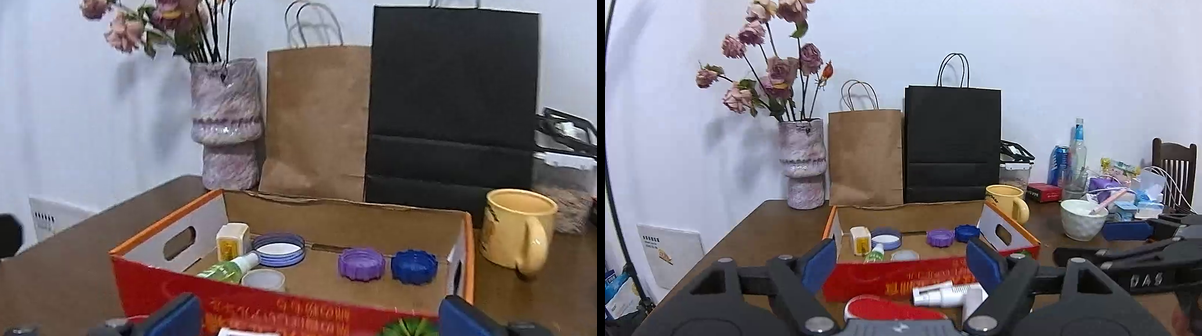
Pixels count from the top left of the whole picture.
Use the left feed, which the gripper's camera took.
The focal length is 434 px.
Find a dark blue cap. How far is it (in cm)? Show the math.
Pixel: (414, 266)
Opposite edges: (390, 267), (438, 267)
Apparent size = 438 - 390 = 48 px
Actual size ≈ 5.5 cm
Distance from the camera = focal length × actual size / apparent size = 434 × 5.5 / 48 = 49.7 cm
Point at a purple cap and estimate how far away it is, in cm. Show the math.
Pixel: (362, 263)
Opposite edges: (337, 264), (385, 264)
Apparent size = 385 - 337 = 48 px
Actual size ≈ 5.5 cm
Distance from the camera = focal length × actual size / apparent size = 434 × 5.5 / 48 = 49.7 cm
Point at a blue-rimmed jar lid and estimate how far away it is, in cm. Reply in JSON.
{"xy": [281, 248], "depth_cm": 55.4}
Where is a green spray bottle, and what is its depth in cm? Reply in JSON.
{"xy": [226, 269], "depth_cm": 45.4}
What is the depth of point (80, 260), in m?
0.526
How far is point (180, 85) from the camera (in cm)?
90.1
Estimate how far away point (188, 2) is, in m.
0.619
